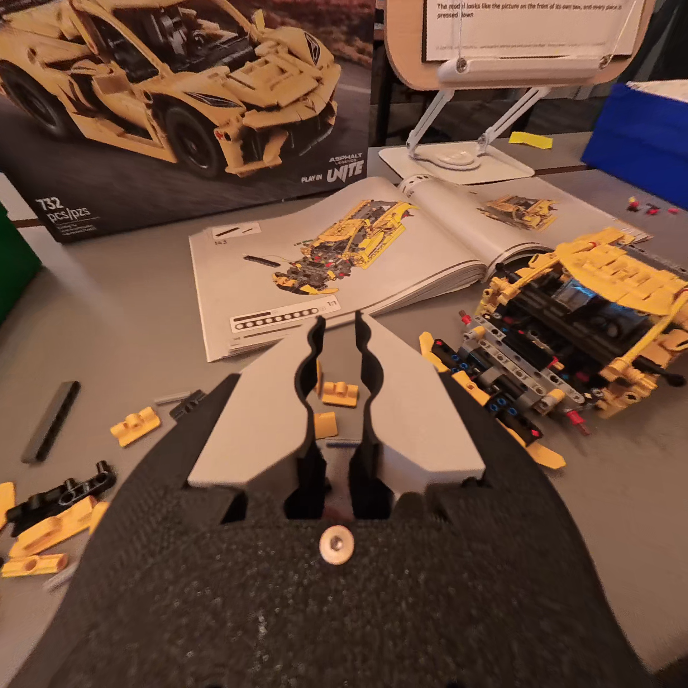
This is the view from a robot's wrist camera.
Measured from the camera, the open instruction booklet at (335,268) is 29 cm away.
Looking at the surface at (449,151) and the grey table at (123,316), the one further back is the surface at (449,151).
Between the surface at (6,204) and the half-built toy car at (580,327), the more distant from the lens is the surface at (6,204).
Between the white stand at (457,156) and the surface at (323,435), the one more in the foreground is the surface at (323,435).
By my estimate, the surface at (687,181) is 40 cm from the camera.
By my estimate, the long black beam at (52,421) is 18 cm from the camera.
The camera is separated from the surface at (522,666) by 4 cm.
